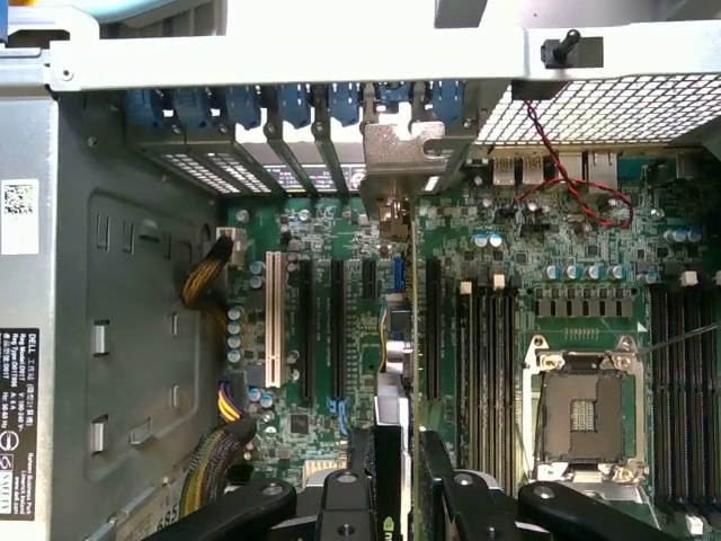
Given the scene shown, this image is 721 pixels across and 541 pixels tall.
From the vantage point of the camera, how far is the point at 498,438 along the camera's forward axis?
0.281 m

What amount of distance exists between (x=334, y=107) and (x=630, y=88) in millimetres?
123

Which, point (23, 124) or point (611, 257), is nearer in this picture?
point (23, 124)

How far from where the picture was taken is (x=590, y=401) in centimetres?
28.0

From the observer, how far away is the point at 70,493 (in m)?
0.157

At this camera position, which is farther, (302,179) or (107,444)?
(302,179)

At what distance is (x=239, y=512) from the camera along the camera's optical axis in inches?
3.66

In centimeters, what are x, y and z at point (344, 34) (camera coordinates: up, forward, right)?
(7.8, 14.2, -0.5)

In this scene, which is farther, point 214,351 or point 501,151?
point 214,351

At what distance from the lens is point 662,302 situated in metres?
0.280

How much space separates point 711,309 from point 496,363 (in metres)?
0.139

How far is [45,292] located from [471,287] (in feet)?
0.693

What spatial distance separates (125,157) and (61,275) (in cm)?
6.4

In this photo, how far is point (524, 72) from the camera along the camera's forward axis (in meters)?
0.140

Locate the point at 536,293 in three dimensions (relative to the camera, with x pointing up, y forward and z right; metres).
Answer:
(-0.011, 0.285, 0.114)

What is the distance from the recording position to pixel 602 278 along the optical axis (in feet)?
0.929

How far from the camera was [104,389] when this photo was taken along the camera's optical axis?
177 millimetres

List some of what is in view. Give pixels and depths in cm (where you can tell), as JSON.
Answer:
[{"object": "motherboard", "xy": [327, 282], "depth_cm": 29.2}, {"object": "gpu", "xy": [394, 366]}, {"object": "empty processor socket", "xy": [580, 417], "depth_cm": 28.1}]
